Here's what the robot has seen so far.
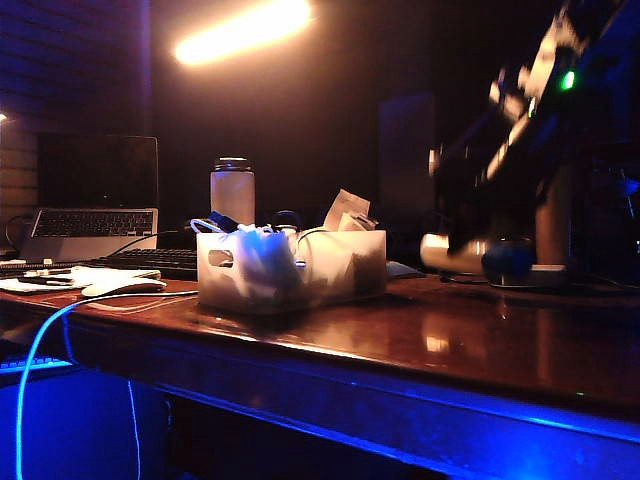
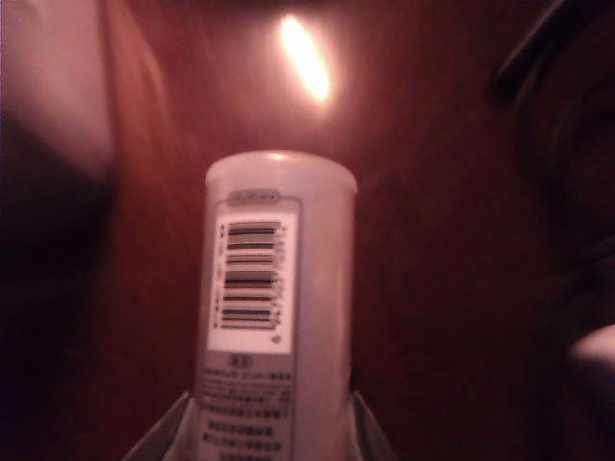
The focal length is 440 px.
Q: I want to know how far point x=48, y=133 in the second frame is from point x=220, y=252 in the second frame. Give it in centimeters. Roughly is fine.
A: 8
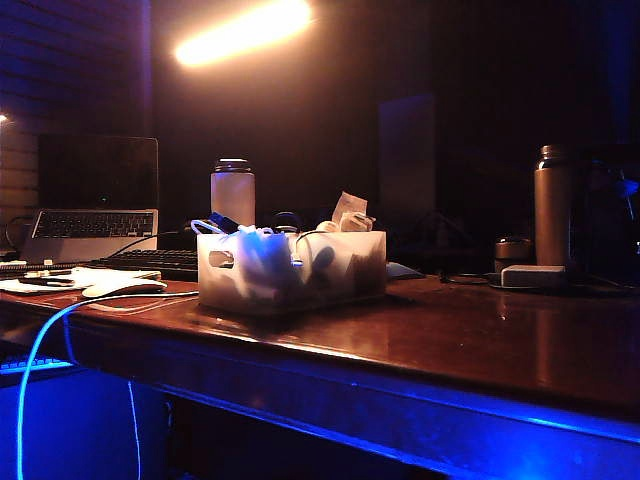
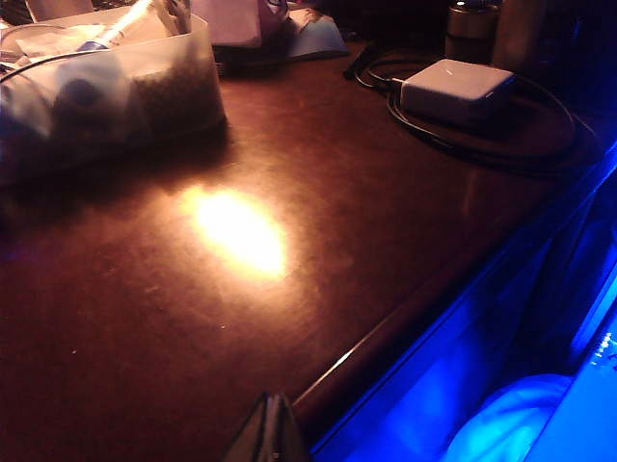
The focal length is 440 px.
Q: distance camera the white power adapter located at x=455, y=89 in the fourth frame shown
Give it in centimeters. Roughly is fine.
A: 39
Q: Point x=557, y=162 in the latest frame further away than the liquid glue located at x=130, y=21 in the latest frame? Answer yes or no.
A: no
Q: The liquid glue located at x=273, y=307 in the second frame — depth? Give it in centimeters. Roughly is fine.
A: 9
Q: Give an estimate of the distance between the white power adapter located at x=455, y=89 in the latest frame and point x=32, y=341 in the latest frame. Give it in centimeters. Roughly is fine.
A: 37
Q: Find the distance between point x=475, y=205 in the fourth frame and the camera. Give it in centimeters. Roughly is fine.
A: 30
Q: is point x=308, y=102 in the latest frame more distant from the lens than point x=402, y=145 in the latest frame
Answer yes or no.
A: yes
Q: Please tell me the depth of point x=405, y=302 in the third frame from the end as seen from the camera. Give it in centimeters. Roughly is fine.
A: 16
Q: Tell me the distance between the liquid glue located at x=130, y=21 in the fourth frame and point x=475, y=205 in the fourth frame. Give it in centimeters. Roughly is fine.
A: 34
